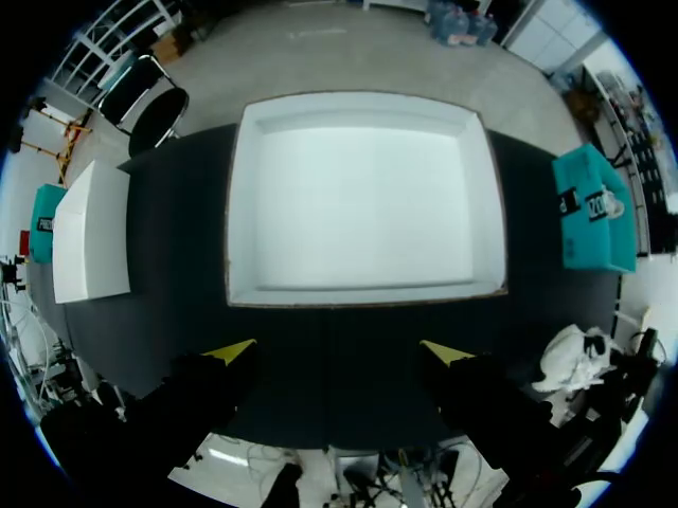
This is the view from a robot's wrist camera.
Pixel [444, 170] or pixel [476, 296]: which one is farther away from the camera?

Pixel [444, 170]

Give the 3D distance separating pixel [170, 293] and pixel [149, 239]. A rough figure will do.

0.13 meters

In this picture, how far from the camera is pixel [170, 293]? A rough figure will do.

0.35 meters

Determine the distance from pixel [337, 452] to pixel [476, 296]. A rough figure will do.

0.43 meters

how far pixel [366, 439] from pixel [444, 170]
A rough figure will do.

0.55 meters

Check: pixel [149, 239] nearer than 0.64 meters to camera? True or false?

True

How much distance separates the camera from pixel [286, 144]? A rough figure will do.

0.35 meters

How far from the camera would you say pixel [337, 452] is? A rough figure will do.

0.35 meters

